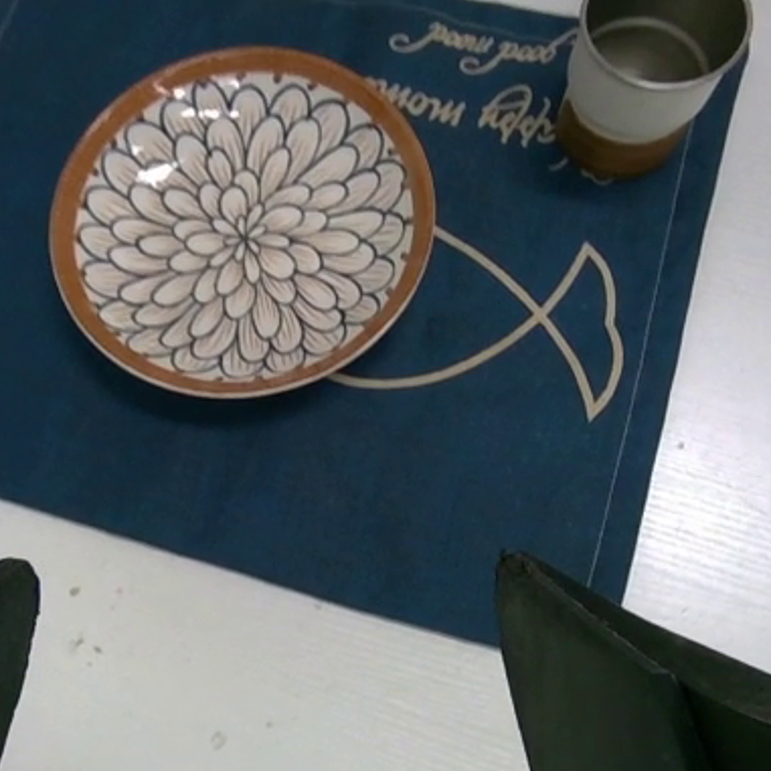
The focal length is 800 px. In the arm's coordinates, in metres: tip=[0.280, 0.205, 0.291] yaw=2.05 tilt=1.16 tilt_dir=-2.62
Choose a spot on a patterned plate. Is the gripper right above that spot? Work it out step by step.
Patterned plate: at (239, 229)
Going straight down, the gripper lands at: (338, 655)
Gap right in the picture: about -0.048 m
Gap up in the picture: about 0.232 m
Picture right, in the arm's axes = (cos(yaw), sin(yaw)) = (cos(2.05), sin(2.05)) = (-0.461, 0.887)
Picture up, in the arm's axes = (-sin(yaw), cos(yaw)) = (-0.887, -0.461)
Move = gap right * picture right + gap up * picture up = -0.048 * (-0.461, 0.887) + 0.232 * (-0.887, -0.461) = (-0.184, -0.150) m
New position = tip + move = (0.280, 0.205) + (-0.184, -0.150) = (0.096, 0.055) m
Length of the move = sqrt((-0.184)^2 + (-0.150)^2) = 0.237 m
Lined up (within 0.02 m)? 0.237 >= 0.02, so no
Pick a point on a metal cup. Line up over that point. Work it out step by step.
Metal cup: at (658, 39)
Going straight down, the gripper lands at: (338, 655)
Gap right in the picture: about 0.180 m
Gap up in the picture: about 0.310 m
Picture right, in the arm's axes = (cos(yaw), sin(yaw)) = (cos(2.05), sin(2.05)) = (-0.461, 0.887)
Picture up, in the arm's axes = (-sin(yaw), cos(yaw)) = (-0.887, -0.461)
Move = gap right * picture right + gap up * picture up = 0.180 * (-0.461, 0.887) + 0.310 * (-0.887, -0.461) = (-0.358, 0.017) m
New position = tip + move = (0.280, 0.205) + (-0.358, 0.017) = (-0.078, 0.222) m
Length of the move = sqrt((-0.358)^2 + 0.017^2) = 0.358 m
Lined up before the move (within 0.02 m)? 0.358 >= 0.02, so no
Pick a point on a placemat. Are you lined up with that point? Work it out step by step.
Placemat: at (496, 423)
Going straight down, the gripper lands at: (338, 655)
Gap right in the picture: about 0.086 m
Gap up in the picture: about 0.115 m
Picture right, in the arm's axes = (cos(yaw), sin(yaw)) = (cos(2.05), sin(2.05)) = (-0.461, 0.887)
Picture up, in the arm's axes = (-sin(yaw), cos(yaw)) = (-0.887, -0.461)
Move = gap right * picture right + gap up * picture up = 0.086 * (-0.461, 0.887) + 0.115 * (-0.887, -0.461) = (-0.142, 0.023) m
New position = tip + move = (0.280, 0.205) + (-0.142, 0.023) = (0.138, 0.228) m
Length of the move = sqrt((-0.142)^2 + 0.023^2) = 0.144 m
Lined up (within 0.02 m)? 0.144 >= 0.02, so no
